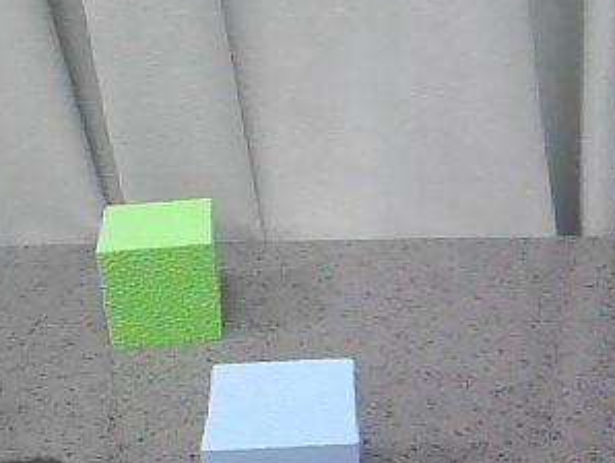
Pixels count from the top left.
Input: Please work out how wide the green cube seen at column 155, row 247 is.
Output: Roughly 2.3 inches.
Input: How far away does the green cube seen at column 155, row 247 sit from the point where this was shot?
Output: Roughly 21.0 inches.
